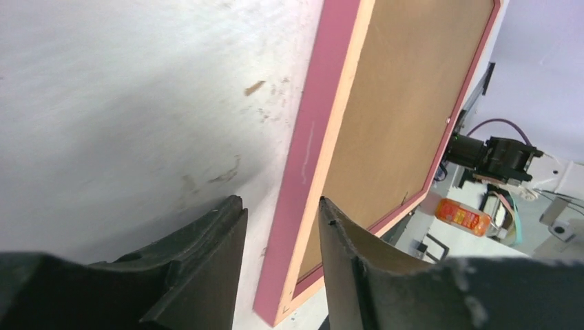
What distance is point (x=429, y=91) from the camera at?
[1] 62 centimetres
[2] 19 centimetres
[3] 34 centimetres
3
I need the depth offset of point (x=359, y=163) relative to point (x=240, y=295), please.
[1] 5 centimetres
[2] 10 centimetres
1
What's the depth to point (x=24, y=192)?
[1] 5 centimetres
[2] 8 centimetres
[3] 13 centimetres
[4] 22 centimetres
2
how far away is point (x=355, y=125) from the camera in this shot
[1] 14 centimetres
[2] 21 centimetres
2
How far is point (x=240, y=250) from where the picture was taken?
[1] 21 centimetres
[2] 13 centimetres
2
Using depth, how far is point (x=240, y=250) from point (x=359, y=163)?
[1] 25 centimetres
[2] 15 centimetres
2
How much distance separates the camera from point (x=59, y=174)?
[1] 9 centimetres
[2] 16 centimetres
[3] 4 centimetres
[4] 32 centimetres
1
